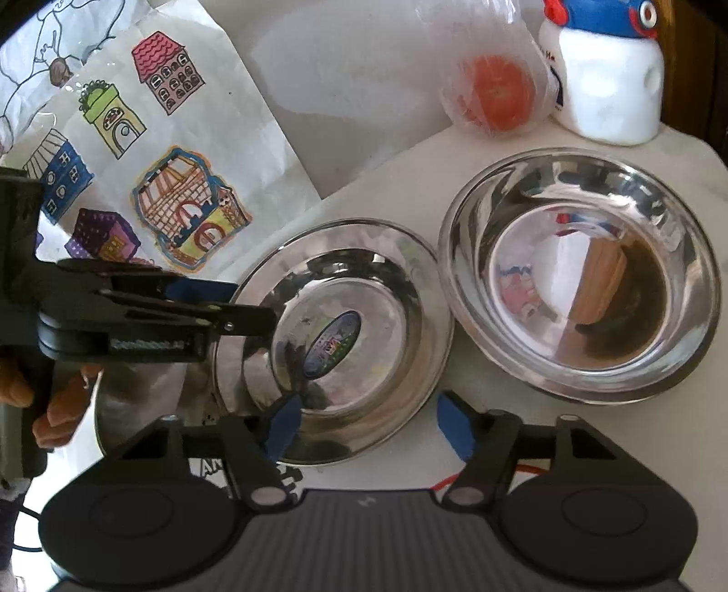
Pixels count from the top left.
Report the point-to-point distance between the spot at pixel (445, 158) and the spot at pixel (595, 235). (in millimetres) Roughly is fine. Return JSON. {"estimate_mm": 143}
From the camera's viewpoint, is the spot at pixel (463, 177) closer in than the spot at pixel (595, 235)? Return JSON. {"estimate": false}
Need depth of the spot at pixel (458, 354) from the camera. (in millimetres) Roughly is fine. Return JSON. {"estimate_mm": 175}
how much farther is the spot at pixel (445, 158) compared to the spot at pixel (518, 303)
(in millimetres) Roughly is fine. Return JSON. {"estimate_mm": 94}
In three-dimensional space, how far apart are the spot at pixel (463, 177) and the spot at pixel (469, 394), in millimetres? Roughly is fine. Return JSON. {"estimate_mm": 164}
